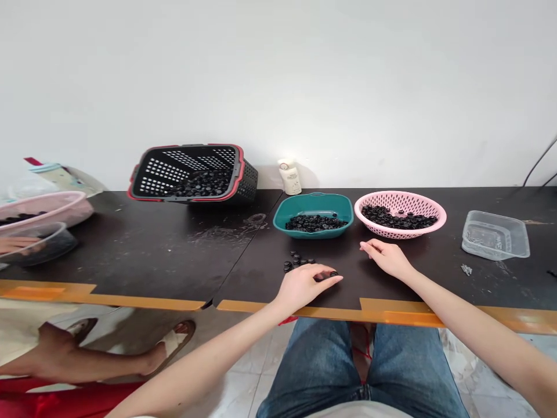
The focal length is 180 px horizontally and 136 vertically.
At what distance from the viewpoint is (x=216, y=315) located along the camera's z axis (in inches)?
45.29

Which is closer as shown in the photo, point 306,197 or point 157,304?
point 157,304

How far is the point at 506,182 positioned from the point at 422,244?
54.4 centimetres

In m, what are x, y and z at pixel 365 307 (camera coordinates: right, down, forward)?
(0.163, 0.250, 0.317)

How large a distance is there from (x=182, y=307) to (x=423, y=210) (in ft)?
2.16

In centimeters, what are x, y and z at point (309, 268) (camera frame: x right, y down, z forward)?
(6.1, 15.1, 34.8)

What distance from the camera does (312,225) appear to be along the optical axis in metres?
0.52

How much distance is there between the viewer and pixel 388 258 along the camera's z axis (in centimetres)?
32.9

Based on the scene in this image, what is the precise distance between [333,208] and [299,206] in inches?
4.34

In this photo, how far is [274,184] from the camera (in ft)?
2.58

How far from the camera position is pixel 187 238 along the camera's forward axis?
646 mm

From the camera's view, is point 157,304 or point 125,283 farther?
point 125,283

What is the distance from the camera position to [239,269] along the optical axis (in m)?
0.47

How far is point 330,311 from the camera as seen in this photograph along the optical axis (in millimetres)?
333

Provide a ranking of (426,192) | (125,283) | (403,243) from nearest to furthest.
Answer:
(403,243), (125,283), (426,192)

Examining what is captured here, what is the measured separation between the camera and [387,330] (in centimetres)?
40.6

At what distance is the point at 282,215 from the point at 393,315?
0.39 meters

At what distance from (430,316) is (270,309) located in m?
0.28

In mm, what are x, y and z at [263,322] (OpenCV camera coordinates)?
(-21, 238, 306)

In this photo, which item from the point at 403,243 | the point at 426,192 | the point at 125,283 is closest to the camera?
the point at 403,243

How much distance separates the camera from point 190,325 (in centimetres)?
109.7

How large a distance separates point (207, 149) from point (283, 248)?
19.12 inches
